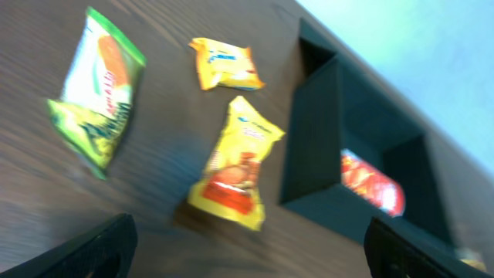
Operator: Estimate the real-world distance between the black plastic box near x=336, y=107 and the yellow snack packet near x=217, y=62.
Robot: ~134 mm.
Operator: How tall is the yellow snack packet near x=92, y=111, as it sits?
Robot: ~39 mm.
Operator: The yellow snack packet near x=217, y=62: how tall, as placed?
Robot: ~26 mm.
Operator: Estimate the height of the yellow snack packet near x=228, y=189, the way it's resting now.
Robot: ~35 mm.
